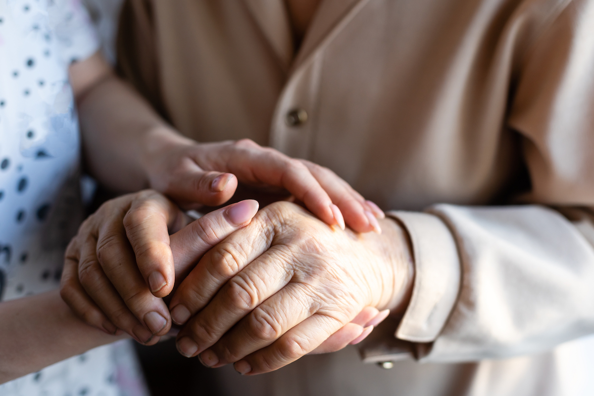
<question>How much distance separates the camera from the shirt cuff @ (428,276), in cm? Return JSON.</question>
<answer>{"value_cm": 27.6}</answer>
